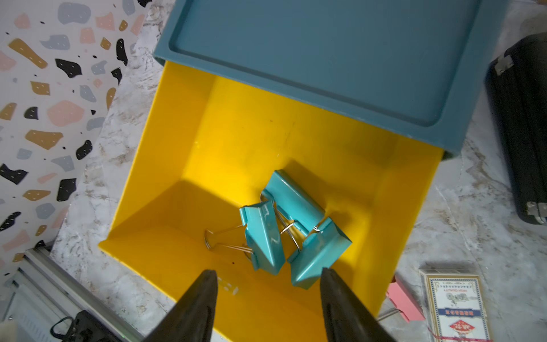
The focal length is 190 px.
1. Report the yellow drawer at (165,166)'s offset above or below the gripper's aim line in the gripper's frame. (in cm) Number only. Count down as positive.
-1.3
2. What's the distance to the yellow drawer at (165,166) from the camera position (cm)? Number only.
17.4
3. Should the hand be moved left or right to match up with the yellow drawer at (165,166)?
left
